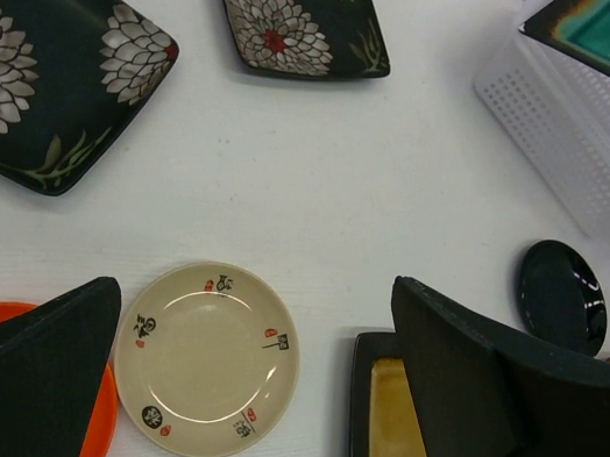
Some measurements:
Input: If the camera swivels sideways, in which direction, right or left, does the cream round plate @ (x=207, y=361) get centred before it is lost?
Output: Left.
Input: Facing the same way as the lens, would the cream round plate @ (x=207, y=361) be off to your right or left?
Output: Left.
